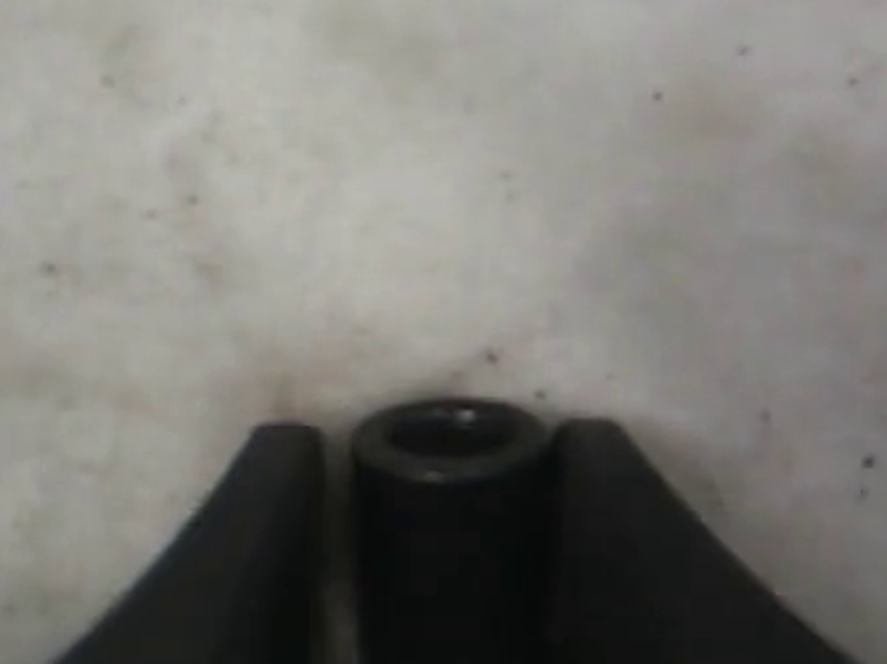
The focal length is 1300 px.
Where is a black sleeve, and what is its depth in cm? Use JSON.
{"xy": [451, 641], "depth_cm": 10.9}
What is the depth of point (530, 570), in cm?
11.0
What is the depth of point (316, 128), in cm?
12.1
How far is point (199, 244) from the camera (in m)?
0.123
